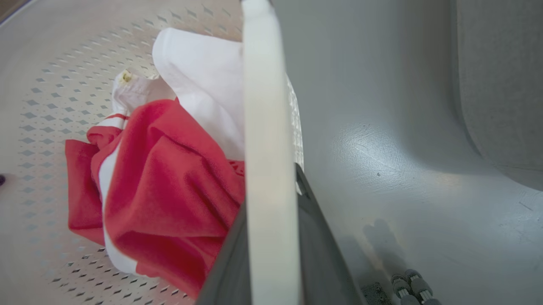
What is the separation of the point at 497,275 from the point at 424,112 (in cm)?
24.1

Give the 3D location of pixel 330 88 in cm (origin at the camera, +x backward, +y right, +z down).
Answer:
(-33.1, 9.3, -10.0)

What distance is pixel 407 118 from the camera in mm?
300

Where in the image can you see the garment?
[170,182]

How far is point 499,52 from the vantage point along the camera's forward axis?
0.178m

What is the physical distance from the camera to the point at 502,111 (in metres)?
0.181

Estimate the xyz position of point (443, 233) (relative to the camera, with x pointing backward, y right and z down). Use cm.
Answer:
(-28.0, 23.8, 11.5)

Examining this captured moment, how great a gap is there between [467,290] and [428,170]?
6.75 inches

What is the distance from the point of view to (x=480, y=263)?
26.4 centimetres

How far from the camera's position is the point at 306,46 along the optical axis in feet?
1.102

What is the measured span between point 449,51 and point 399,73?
69 mm

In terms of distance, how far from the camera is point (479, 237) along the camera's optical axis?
0.266 metres

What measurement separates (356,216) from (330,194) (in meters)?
0.049

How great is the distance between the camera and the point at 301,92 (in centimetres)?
34.0

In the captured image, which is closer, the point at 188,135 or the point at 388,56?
the point at 188,135

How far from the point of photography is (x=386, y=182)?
1.002 ft
